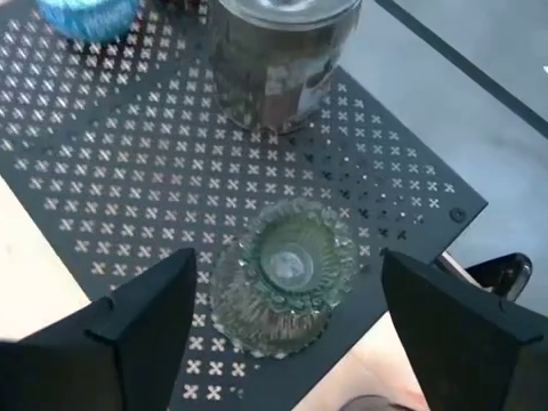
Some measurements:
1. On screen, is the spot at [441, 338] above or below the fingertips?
below
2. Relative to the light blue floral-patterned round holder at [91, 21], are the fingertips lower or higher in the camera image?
lower
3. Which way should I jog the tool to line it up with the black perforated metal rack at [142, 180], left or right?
left
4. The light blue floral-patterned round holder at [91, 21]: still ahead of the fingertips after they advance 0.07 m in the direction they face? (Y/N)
Y
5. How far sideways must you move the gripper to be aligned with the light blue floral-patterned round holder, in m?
left 0.112 m
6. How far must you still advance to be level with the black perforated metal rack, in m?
0.113 m
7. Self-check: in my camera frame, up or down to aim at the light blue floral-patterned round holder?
up
